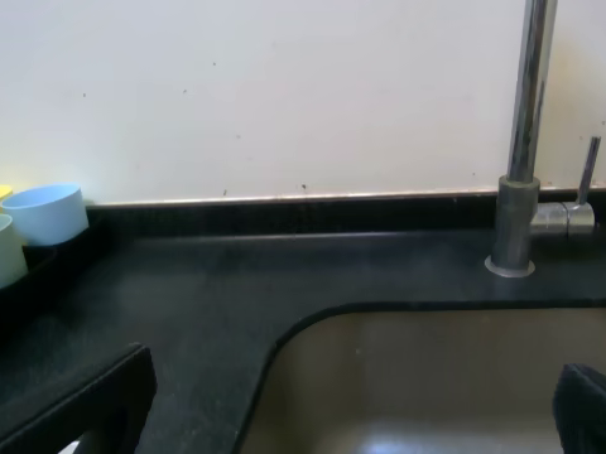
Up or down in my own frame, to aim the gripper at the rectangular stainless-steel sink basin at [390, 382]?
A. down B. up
A
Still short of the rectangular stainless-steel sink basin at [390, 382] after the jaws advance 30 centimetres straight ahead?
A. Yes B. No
B
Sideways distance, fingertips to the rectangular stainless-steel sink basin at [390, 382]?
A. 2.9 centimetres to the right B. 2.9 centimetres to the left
A
